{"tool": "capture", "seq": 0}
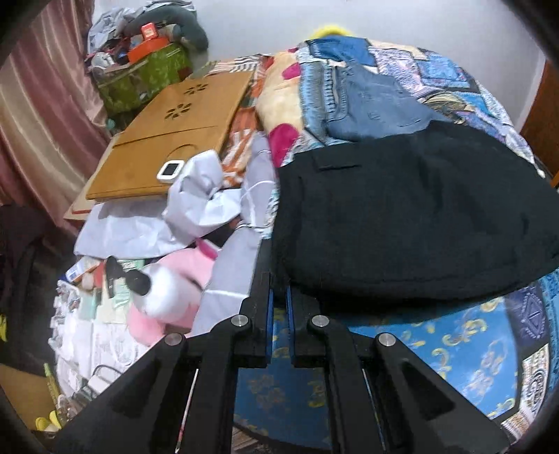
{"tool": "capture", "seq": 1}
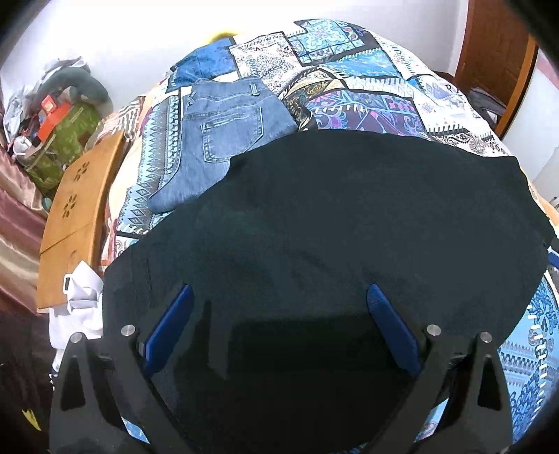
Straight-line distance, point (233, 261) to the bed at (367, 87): twelve inches.
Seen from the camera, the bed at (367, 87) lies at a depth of ten inches.
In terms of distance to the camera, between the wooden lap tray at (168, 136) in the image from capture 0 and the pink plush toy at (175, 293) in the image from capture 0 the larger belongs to the wooden lap tray.
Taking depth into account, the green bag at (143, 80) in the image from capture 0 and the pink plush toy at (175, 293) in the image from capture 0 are fifty-three inches apart.
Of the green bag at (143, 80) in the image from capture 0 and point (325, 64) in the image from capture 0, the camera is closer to point (325, 64) in the image from capture 0.
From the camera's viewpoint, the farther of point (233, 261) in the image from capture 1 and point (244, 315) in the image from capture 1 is point (233, 261) in the image from capture 1.
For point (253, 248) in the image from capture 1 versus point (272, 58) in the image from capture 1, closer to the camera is point (253, 248) in the image from capture 1.
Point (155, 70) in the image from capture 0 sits thirty-three inches from the camera.
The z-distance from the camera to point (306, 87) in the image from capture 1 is twelve inches.
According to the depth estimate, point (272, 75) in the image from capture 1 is eighteen inches from the camera.
